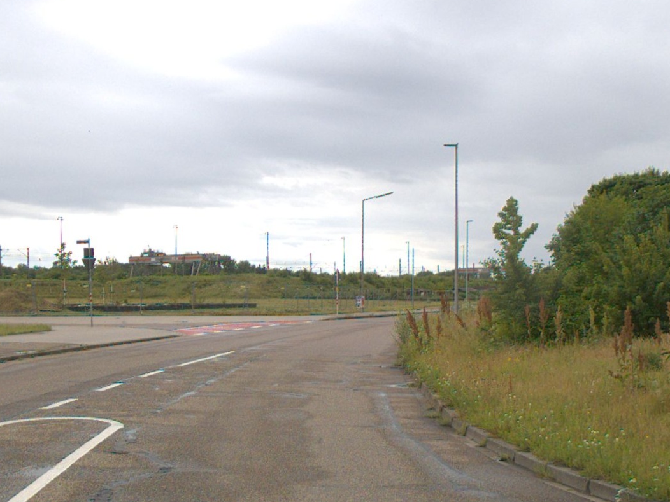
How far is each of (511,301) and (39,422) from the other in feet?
45.9

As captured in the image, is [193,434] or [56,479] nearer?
[56,479]

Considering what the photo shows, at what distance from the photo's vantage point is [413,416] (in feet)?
43.0

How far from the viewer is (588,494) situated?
8.07 metres

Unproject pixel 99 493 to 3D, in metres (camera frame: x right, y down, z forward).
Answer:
(-1.72, 1.69, 7.37)

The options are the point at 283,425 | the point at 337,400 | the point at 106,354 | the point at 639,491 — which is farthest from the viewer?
the point at 106,354

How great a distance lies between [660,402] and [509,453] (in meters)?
2.88

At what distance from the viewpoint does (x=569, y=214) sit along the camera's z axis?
7872 centimetres

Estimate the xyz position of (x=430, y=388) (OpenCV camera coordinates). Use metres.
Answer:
(1.47, 2.01, 15.86)

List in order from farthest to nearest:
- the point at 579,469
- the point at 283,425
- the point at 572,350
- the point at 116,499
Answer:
the point at 572,350, the point at 283,425, the point at 579,469, the point at 116,499

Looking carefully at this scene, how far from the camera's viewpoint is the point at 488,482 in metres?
8.36

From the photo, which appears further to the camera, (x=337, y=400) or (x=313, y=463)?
(x=337, y=400)

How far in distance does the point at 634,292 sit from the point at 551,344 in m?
5.86

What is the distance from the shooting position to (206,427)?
11.1 metres

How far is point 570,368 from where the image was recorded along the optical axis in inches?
605

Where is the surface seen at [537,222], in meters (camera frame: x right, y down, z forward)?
(8.90, -1.18, 46.35)

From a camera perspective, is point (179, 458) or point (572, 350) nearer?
point (179, 458)

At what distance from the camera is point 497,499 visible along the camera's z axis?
7726 mm

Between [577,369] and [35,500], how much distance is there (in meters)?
10.0

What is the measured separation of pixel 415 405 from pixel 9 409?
551 cm

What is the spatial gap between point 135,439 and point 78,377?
747 centimetres

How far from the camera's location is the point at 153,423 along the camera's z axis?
37.3ft

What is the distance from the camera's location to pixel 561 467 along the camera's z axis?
900cm
